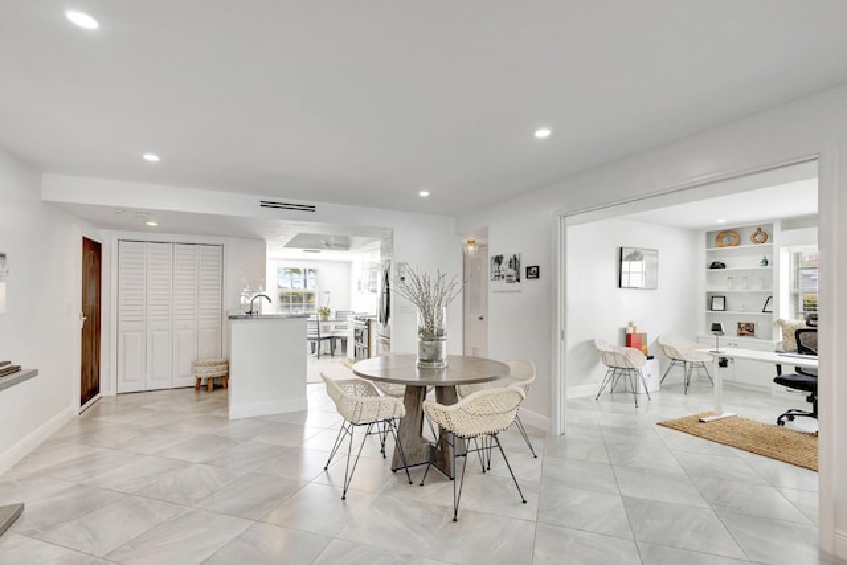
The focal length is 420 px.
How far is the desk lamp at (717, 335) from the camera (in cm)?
489.5
